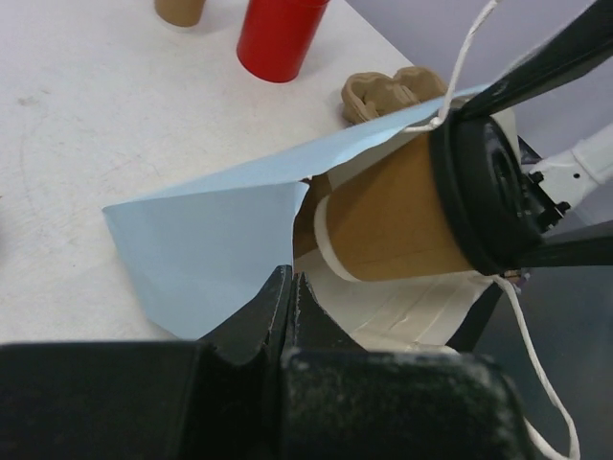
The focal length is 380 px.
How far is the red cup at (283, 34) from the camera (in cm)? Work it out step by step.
Physical size ≈ 9.7 cm
Edges: (245, 19), (309, 45)
Apparent size = √((309 - 245)² + (45 - 19)²) = 69 px
Depth = focal length × physical size / apparent size = 380 × 9.7 / 69 = 53.4 cm
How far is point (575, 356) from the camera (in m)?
0.563
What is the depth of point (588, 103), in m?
0.672
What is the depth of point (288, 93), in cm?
58.5
